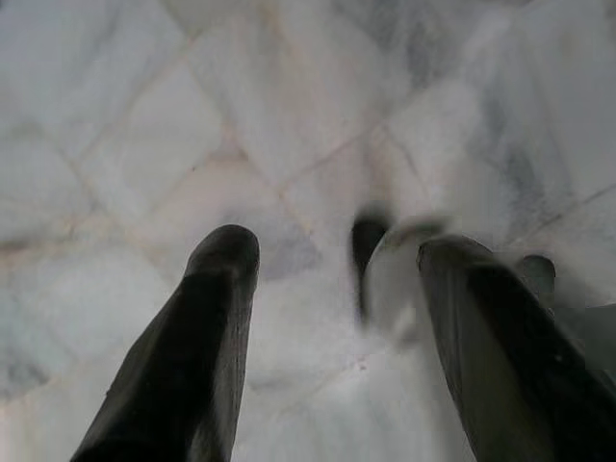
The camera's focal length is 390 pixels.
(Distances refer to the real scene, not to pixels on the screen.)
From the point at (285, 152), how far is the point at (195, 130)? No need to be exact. 148 millimeters
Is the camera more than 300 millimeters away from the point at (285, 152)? yes
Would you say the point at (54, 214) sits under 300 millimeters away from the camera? no
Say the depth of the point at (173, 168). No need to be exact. 635 millimeters
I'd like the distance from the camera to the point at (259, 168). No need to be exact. 629 millimeters
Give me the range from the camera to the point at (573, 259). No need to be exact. 630 millimeters
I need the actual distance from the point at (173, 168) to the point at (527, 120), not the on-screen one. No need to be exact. 564 millimeters
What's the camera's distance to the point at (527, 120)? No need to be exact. 602 millimeters
